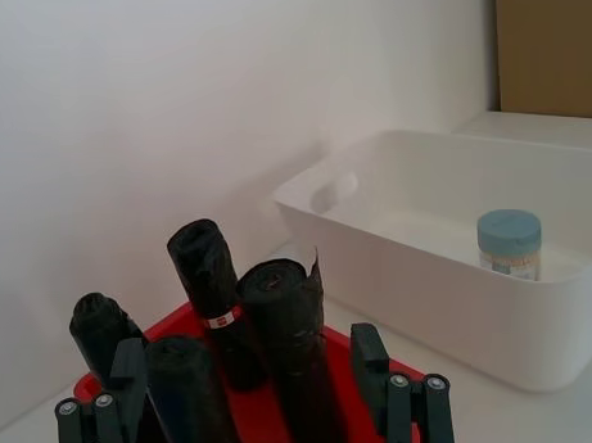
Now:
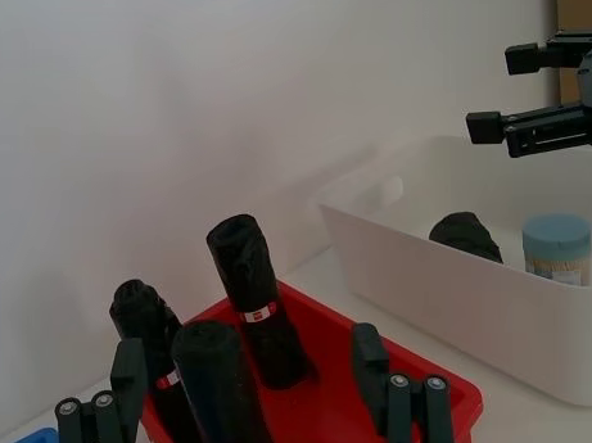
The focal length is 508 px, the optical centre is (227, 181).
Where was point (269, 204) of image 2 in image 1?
[226, 205]
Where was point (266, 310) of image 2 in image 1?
[230, 315]
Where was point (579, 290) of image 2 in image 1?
[536, 285]
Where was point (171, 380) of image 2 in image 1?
hidden
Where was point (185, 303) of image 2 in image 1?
[144, 309]
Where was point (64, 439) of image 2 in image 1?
on the gripper
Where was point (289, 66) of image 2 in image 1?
[243, 64]
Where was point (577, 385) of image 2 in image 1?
[533, 374]
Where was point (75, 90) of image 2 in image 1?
[21, 93]
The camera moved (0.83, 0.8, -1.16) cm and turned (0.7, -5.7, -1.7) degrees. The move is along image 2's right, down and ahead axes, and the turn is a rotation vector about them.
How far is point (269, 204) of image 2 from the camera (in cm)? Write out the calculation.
In image 1: (226, 205)
Lens distortion: small
Corrected for the turn = (226, 205) rotated by (-0.7, 5.7, 1.7) degrees = (276, 212)
Shift in y = 212 - 204 = 8 px, too small to triangulate
Estimated depth ≈ 60.7 cm
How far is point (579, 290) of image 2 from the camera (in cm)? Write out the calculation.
In image 1: (536, 285)
Lens distortion: small
Corrected for the turn = (536, 285) rotated by (-0.7, 5.7, 1.7) degrees = (607, 310)
Shift in x = 607 - 579 = 28 px
Pixels from centre = 607 - 227 = 380 px
Depth = (focal length · move right - pixels from centre · move ahead) / shift = (508 · 0.83 - 380 · (-1.16)) / 28 = (421.64 - (-440.8)) / 28 = 862.44 / 28 = 30.8 cm
